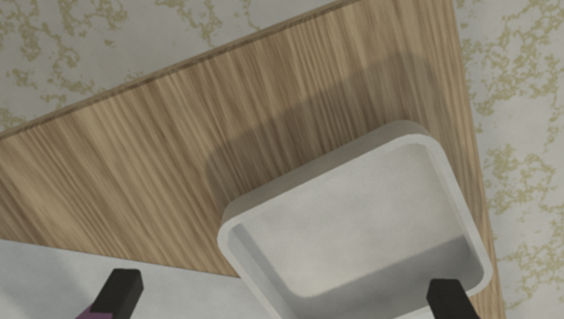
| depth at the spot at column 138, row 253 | 253 mm. |
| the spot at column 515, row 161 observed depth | 1193 mm. |
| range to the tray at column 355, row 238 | 243 mm. |
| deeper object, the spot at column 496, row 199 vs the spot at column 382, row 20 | The spot at column 496, row 199. |
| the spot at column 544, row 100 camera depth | 1111 mm. |
